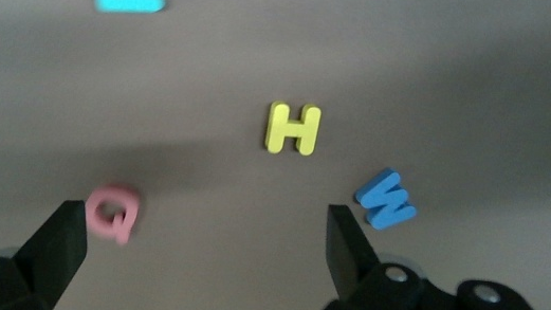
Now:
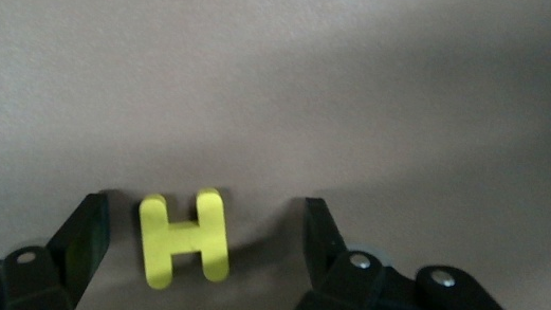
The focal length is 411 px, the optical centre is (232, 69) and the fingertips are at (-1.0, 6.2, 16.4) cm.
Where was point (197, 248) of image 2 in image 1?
[299, 135]
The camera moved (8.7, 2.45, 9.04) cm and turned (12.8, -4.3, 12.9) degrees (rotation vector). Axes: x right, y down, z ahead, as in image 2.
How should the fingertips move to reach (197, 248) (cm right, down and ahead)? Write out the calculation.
In image 1: (299, 135)
Lens distortion: small
Corrected for the turn = (299, 135) rotated by (-12.8, 4.3, -12.9) degrees = (361, 214)
Shift in x = 361 - 197 = 164 px
Pixels from centre = 361 - 232 = 129 px
Depth = (focal length · move right - pixels from centre · move ahead) / shift = (411 · 8.7 - 129 · 9.04) / 164 = (3575.7 - 1166.16) / 164 = 2409.54 / 164 = 14.7 cm
Right of the camera = (x - centre x) · depth / focal length = (197 - 232) · 14.7 / 411 = -1.3 cm
Down from the camera = (y - centre y) · depth / focal length = (248 - 69) · 14.7 / 411 = 6.4 cm
Offset = (right, down, depth) - fingertips = (-1.3, 6.4, 14.7) - (-1.0, 6.2, 16.4) = (-0.3, 0.2, -1.7) cm
If I closed now, would that point be between the fingertips? yes
